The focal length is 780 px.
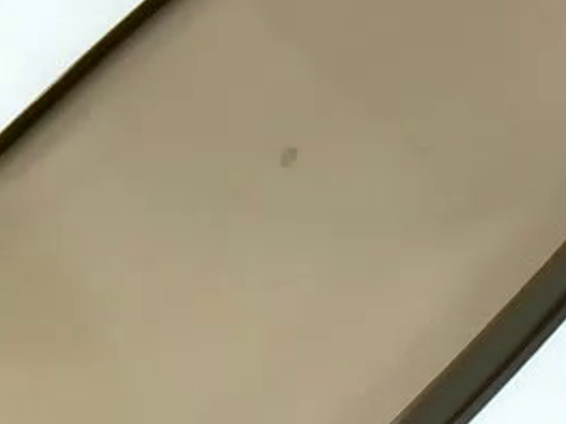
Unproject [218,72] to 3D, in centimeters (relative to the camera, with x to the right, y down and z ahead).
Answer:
(-5.2, -11.5, 62.8)

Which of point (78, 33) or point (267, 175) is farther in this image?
point (78, 33)

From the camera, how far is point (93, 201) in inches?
24.01

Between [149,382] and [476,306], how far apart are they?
0.223 meters

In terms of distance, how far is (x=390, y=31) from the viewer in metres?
0.587

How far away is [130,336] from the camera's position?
53.7cm

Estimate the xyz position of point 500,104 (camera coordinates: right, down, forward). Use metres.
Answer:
(0.151, -0.075, 0.524)

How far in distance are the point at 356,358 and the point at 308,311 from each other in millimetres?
47

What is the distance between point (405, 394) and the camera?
1.483 ft

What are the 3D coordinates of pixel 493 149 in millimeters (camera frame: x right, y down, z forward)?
(141, -42, 508)

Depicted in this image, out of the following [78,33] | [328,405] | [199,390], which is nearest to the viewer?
[328,405]

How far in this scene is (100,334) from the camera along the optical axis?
0.548 metres

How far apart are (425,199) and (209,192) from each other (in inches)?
6.34

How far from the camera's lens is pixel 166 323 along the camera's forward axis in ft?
1.748

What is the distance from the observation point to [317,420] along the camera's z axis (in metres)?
0.463

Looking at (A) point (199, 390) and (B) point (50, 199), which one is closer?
(A) point (199, 390)

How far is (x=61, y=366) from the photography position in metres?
0.546

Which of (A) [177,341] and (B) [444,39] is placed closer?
(A) [177,341]

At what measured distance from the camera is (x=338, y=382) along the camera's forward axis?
470 millimetres

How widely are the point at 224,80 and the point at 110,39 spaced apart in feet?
0.406

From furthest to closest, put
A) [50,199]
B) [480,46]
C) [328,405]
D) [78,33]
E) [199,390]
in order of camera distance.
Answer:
1. [78,33]
2. [50,199]
3. [480,46]
4. [199,390]
5. [328,405]

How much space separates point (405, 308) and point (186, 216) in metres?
0.183

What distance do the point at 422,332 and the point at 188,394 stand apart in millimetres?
159
